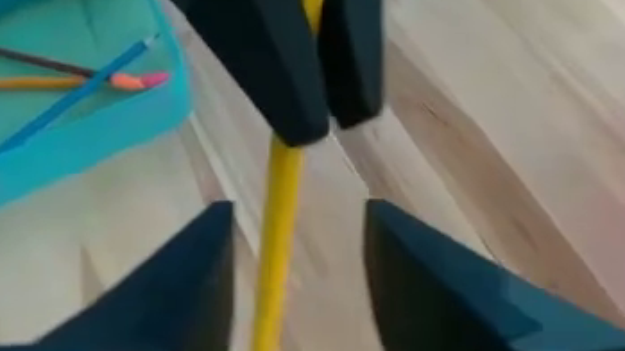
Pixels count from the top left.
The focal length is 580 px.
I need the actual distance from point x=393, y=92 to point x=27, y=81, not the on-screen one.
0.288 meters.
camera to point x=27, y=81 distance pls
0.444 meters.
Compare the depth of point x=591, y=145 and point x=251, y=27; which is closer to the camera?
Point x=251, y=27.
I want to know how far point x=205, y=115 is from the camera.
0.431 meters.
Next: point x=393, y=92 or point x=522, y=316, which is closer to the camera?
Point x=522, y=316.
